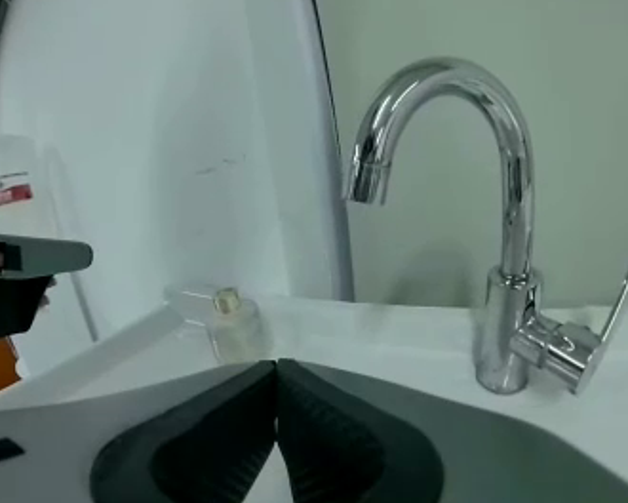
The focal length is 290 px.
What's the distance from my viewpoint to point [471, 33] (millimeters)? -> 310 millimeters, roughly.
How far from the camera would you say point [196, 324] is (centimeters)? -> I'd say 44.2 centimeters.
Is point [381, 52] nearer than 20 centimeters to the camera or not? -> no
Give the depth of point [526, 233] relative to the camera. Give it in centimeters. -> It's 19.1 centimeters away.
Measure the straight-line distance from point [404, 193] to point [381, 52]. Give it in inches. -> My estimate is 8.5 inches.
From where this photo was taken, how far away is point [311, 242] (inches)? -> About 16.7 inches from the camera.
